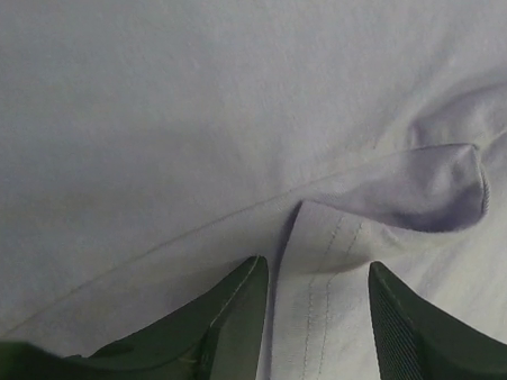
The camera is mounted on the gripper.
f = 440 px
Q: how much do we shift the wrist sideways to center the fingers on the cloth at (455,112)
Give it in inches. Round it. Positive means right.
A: 2
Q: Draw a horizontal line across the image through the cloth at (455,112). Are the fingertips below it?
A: yes
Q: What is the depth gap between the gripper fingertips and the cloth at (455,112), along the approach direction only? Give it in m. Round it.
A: 0.05
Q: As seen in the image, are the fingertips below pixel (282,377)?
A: no
